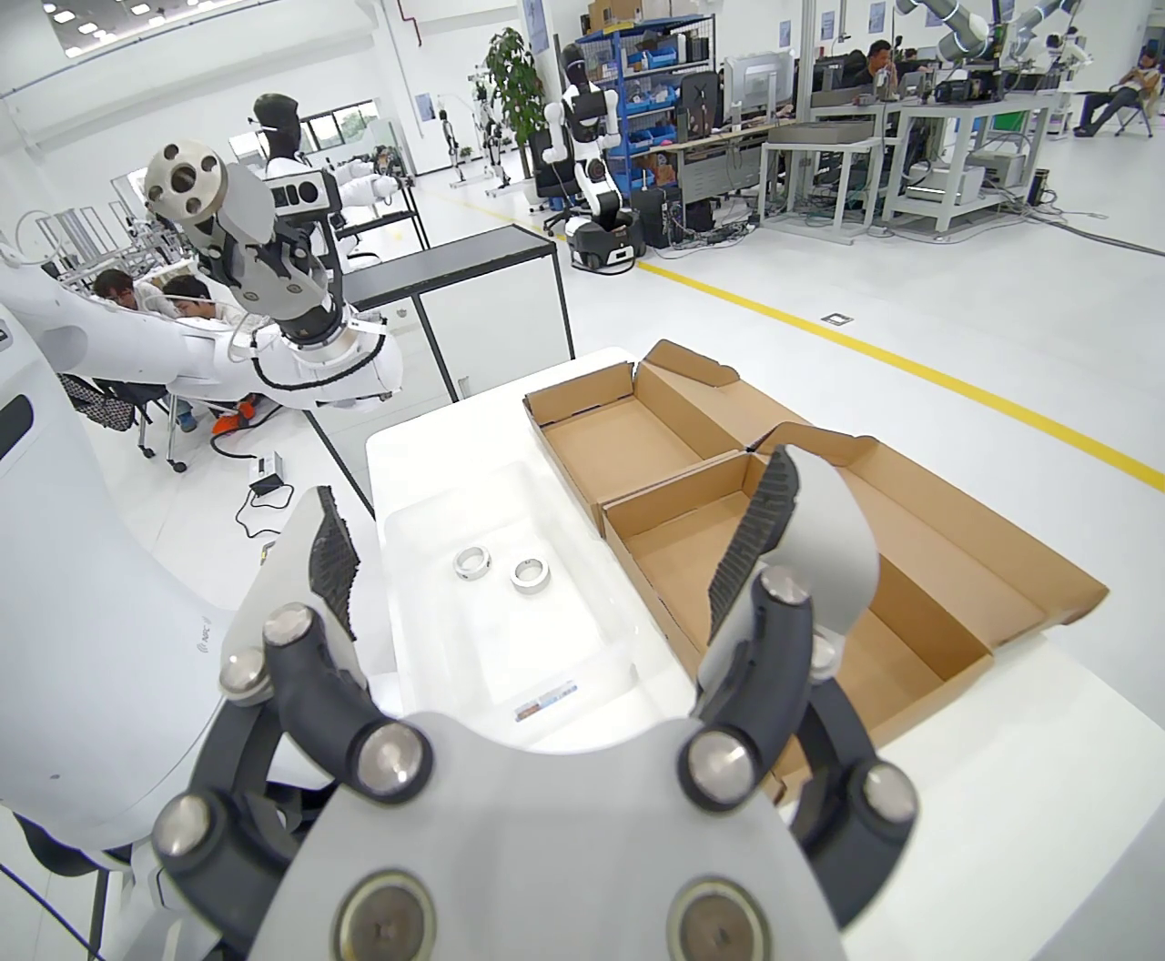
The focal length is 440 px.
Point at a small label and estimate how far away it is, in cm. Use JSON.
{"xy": [568, 689], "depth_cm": 44.4}
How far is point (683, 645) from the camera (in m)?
0.408
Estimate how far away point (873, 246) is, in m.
3.113
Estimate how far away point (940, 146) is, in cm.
320.4
